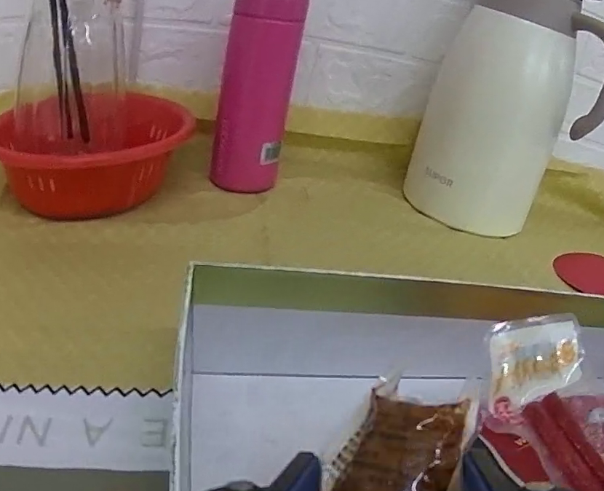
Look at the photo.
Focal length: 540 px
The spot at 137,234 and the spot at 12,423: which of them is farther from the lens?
The spot at 137,234
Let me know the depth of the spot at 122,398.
Approx. 257 mm
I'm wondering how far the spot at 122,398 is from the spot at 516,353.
Approx. 189 mm
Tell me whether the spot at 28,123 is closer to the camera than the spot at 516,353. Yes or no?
No
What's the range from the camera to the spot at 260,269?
Approx. 251 mm
